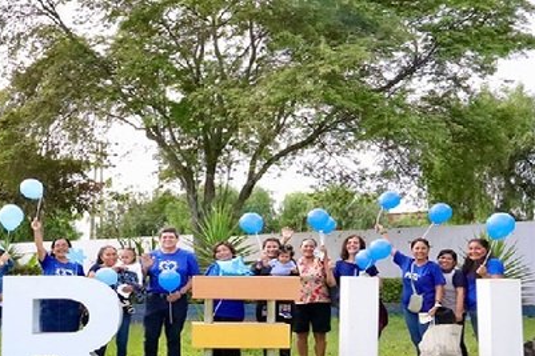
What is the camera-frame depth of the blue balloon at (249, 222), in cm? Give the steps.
Edge pixels: (238, 223), (263, 223)
Physical size across the line of sight ≈ 26.1 cm
Size in pixels = 263 - 238 = 25 px
Focal length ≈ 780 px
Distance from the camera = focal length × physical size / size in pixels = 780 × 26.1 / 25 = 814.3 cm
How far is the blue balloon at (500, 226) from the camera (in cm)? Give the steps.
Edge pixels: (485, 226), (515, 226)
Physical size across the line of sight ≈ 28.3 cm
Size in pixels = 515 - 485 = 30 px
Distance from the camera = focal length × physical size / size in pixels = 780 × 28.3 / 30 = 735.8 cm
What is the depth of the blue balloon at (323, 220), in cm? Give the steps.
Edge pixels: (306, 221), (335, 221)
Physical size across the line of sight ≈ 28.4 cm
Size in pixels = 335 - 306 = 29 px
Distance from the camera = focal length × physical size / size in pixels = 780 × 28.4 / 29 = 763.9 cm
